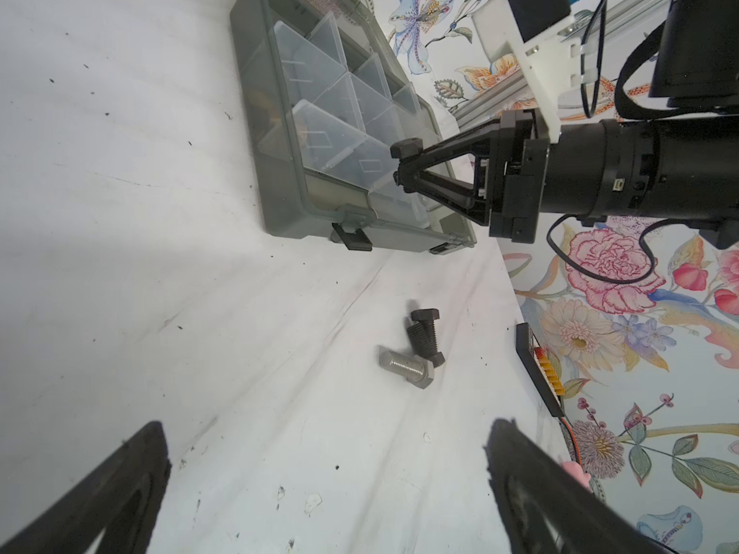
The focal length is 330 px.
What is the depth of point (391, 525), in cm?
22.7
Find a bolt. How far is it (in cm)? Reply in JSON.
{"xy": [413, 368], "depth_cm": 27.8}
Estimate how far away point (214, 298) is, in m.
0.187
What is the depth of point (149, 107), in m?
0.196
